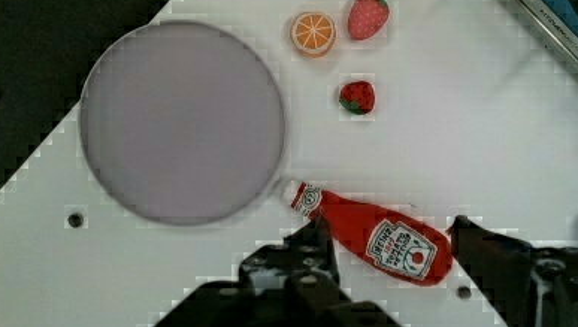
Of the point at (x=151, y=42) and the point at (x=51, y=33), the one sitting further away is the point at (x=51, y=33).
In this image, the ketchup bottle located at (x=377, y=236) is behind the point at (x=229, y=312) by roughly 17.0 inches.
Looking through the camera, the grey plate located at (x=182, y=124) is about 22.1 inches away.
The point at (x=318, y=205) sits 22.1 inches from the camera.
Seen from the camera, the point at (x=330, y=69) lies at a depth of 22.5 inches.
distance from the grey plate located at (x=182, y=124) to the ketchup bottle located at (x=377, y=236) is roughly 10.5 inches
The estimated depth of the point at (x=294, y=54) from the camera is 22.5 inches.
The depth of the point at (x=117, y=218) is 22.6 inches.
